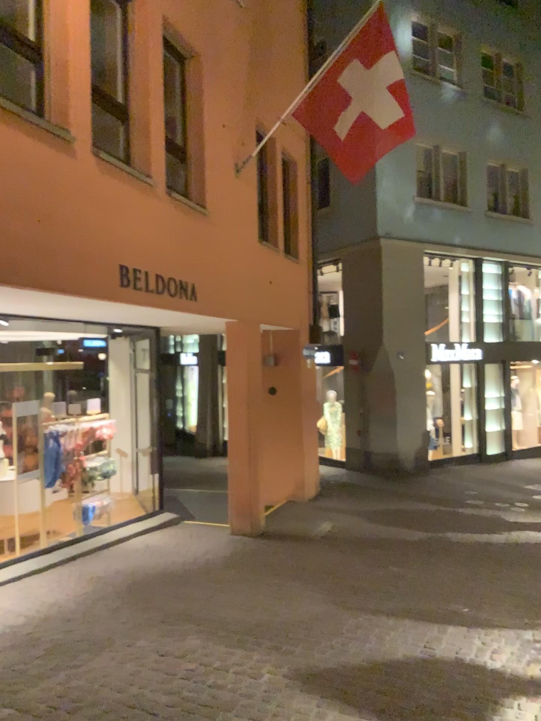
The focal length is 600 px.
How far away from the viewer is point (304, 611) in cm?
447

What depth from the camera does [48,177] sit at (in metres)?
3.93

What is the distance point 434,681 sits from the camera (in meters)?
3.50

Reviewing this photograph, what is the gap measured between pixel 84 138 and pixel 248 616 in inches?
143

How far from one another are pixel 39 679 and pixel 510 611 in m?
3.31

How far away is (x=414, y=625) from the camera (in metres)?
4.28

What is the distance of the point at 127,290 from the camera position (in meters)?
4.66

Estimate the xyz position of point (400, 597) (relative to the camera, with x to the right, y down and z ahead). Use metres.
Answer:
(1.04, 1.94, 4.78)

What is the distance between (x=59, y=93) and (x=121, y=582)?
149 inches

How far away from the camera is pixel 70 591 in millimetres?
4777

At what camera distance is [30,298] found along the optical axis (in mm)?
4027

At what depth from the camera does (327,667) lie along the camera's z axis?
364 centimetres

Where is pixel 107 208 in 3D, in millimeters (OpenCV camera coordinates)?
(-1222, -1087, 4555)

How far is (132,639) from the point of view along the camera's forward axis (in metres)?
3.91

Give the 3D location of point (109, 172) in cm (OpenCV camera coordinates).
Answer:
(-122, -138, 462)
